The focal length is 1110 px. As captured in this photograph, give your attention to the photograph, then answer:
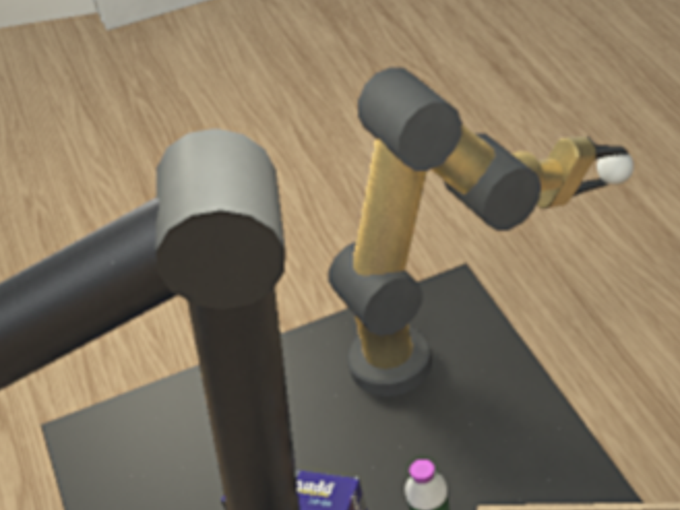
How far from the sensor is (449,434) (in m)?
1.60

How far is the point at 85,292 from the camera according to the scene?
85.8 cm

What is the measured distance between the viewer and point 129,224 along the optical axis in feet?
2.83

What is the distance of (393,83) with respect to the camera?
4.799 ft

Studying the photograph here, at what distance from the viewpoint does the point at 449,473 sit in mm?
1541

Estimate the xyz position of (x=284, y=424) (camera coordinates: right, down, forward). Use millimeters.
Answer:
(-51, 153, 1004)

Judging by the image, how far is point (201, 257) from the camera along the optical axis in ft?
2.74

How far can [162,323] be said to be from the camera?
9.241 ft

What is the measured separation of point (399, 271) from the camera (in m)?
1.57

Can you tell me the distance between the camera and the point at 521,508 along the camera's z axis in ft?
4.36
